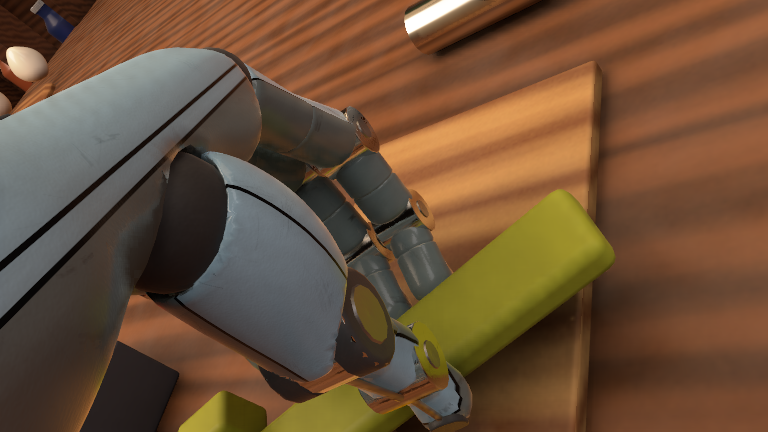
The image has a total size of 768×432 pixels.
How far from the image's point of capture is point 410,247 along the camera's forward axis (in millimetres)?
207

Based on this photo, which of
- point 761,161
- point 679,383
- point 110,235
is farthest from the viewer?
point 761,161

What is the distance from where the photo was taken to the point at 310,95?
0.438 m

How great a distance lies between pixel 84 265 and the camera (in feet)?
0.242

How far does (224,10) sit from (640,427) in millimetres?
699

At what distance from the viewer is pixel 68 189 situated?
7.9cm

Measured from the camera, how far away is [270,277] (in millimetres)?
112

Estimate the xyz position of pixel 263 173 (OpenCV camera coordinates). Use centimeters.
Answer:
(-2.2, -0.8, 11.7)

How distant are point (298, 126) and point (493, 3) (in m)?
0.178

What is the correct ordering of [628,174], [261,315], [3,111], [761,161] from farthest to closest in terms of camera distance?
[3,111], [628,174], [761,161], [261,315]

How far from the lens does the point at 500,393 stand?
0.192 meters

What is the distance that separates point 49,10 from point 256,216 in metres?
2.096

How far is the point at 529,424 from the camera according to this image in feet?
0.591

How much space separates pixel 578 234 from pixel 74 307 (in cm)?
13.3

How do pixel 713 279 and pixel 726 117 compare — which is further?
pixel 726 117

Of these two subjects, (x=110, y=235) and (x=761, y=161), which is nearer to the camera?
(x=110, y=235)

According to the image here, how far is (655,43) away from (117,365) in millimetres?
279

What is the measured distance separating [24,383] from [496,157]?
0.700ft

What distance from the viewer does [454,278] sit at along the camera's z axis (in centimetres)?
19.9

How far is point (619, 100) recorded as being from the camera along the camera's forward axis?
242mm

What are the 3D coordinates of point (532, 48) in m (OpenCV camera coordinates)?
(0.068, -0.077, 0.298)

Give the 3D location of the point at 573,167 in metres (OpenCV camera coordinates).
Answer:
(0.066, -0.017, 0.226)

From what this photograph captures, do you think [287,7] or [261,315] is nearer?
[261,315]
